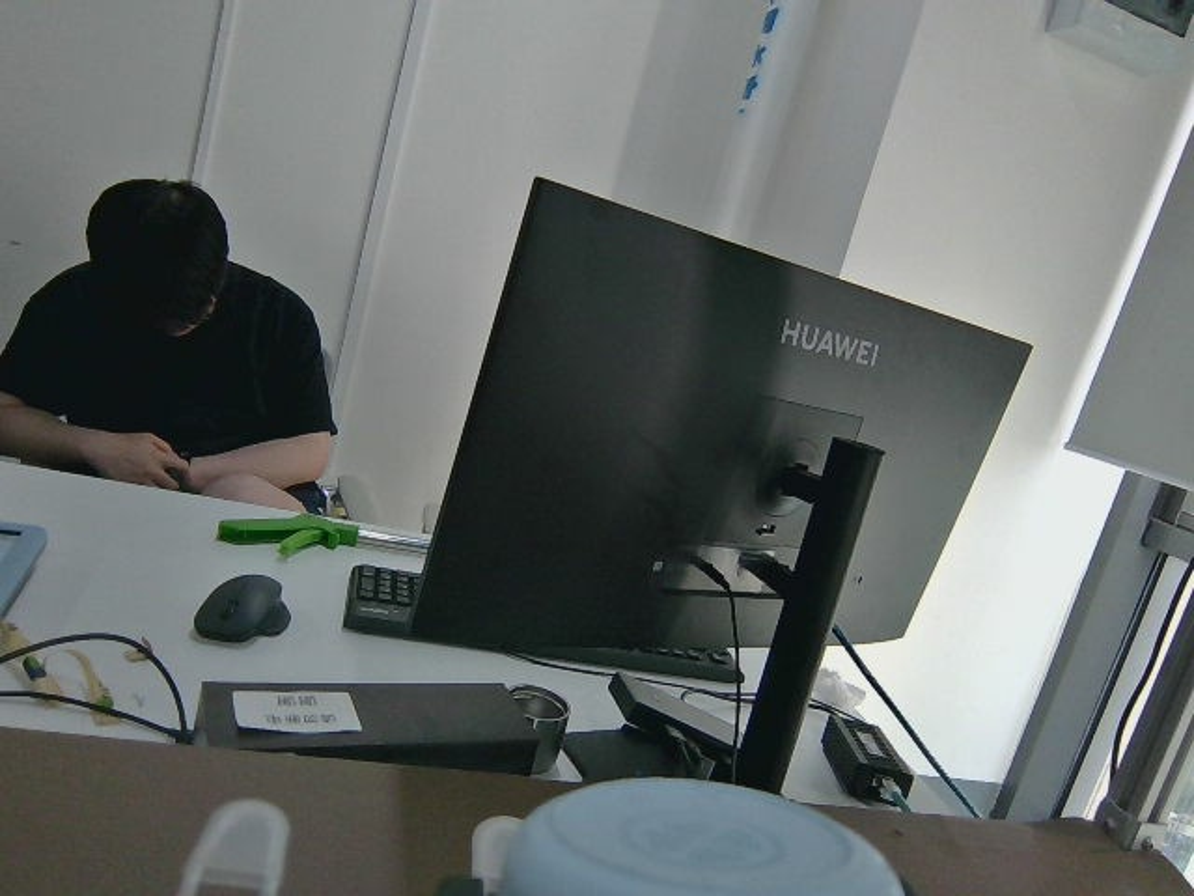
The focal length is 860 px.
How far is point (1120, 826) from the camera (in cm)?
61.8
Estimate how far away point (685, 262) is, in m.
0.578
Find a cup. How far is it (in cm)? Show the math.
Location: (545, 708)
Edge pixels: (535, 686), (555, 758)
Apparent size = √((555 − 535)² + (758 − 686)²) = 75 px
Physical size ≈ 6.1 cm
Distance = focal length × physical size / apparent size = 860 × 6.1 / 75 = 69.9 cm
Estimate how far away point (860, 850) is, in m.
0.138
